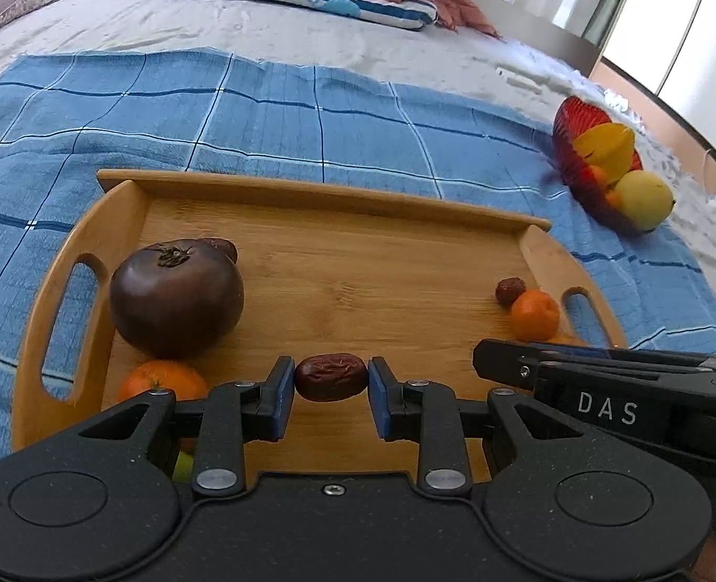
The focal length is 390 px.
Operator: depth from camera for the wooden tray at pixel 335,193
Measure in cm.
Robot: 26.8cm from the camera.
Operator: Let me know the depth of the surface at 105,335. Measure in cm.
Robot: Estimated at 17.0cm.
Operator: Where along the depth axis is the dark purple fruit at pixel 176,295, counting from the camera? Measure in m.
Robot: Close to 0.151m.
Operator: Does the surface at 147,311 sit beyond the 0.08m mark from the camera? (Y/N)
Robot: Y.
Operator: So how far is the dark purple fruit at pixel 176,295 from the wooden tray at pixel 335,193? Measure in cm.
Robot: I'd say 15.0cm.
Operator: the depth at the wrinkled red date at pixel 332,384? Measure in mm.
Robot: Maybe 145mm.
